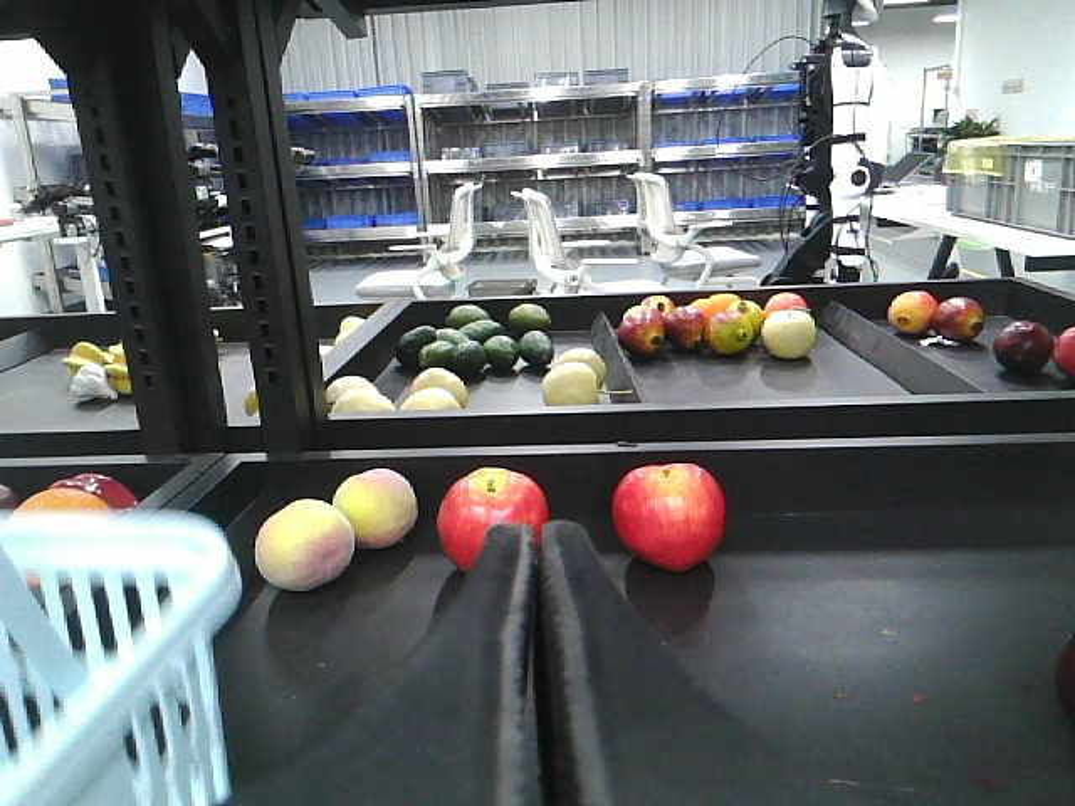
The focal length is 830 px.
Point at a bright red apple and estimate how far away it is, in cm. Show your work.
Location: (684, 323)
Opposite edges: (685, 306), (685, 350)
Span in the image = 350 - 306 = 44 px
Physical span: about 7.6 cm
Depth = focal length * physical span / span in the image = 830 * 7.6 / 44 = 143.4 cm
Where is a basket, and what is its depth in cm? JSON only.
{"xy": [110, 712], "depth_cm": 28.4}
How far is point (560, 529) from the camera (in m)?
0.113
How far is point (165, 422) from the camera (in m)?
0.890
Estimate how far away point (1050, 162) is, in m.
2.035
